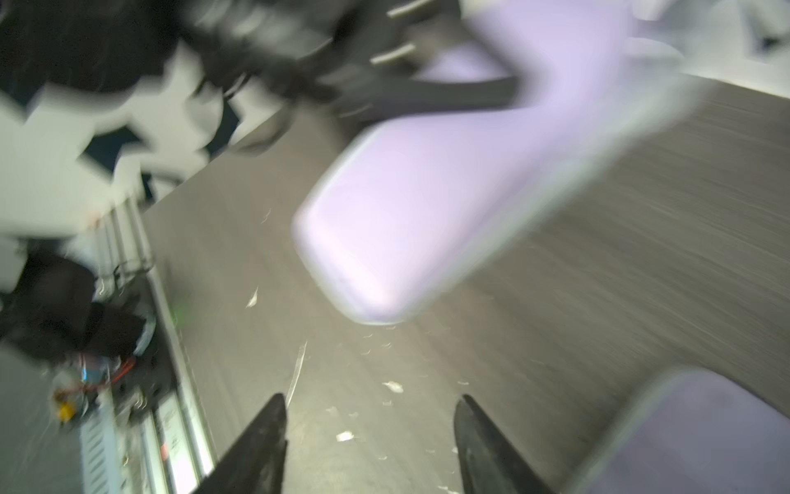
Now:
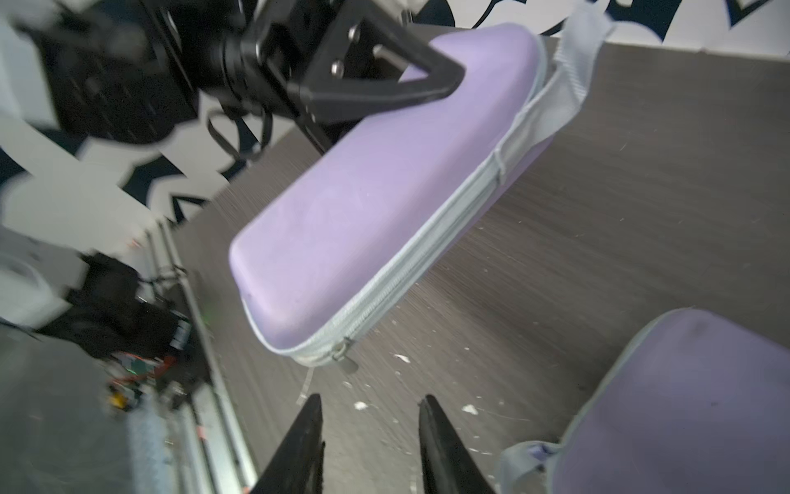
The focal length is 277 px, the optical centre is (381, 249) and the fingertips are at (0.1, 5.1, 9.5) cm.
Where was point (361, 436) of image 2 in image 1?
[345, 471]
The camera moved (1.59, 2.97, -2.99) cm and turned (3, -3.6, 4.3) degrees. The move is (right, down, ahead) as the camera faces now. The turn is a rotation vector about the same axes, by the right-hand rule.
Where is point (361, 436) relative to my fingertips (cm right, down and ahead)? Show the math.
Match in image 1: (345, 471)
Lens distortion: small
Corrected for the turn = (345, 471) rotated by (-3, 3.6, -4.3) degrees = (379, 496)
Parallax in y = 496 - 436 = 60 px
Pixels from centre = 496 - 249 = 247 px
Depth = (focal length × move down - pixels from centre × move ahead) / parallax = (277 × 2.97 - 247 × (-2.99)) / 60 = (822.69 - (-738.53)) / 60 = 1561.22 / 60 = 26.0 cm
Right of the camera ≈ -1.8 cm
Down from the camera ≈ 16.4 cm
Offset = (right, down, depth) - fingertips = (-1.8, 16.4, 26.0) - (0.1, 5.1, 9.5) = (-1.9, 11.3, 16.5) cm
Would closing now pinch that exact spot? no
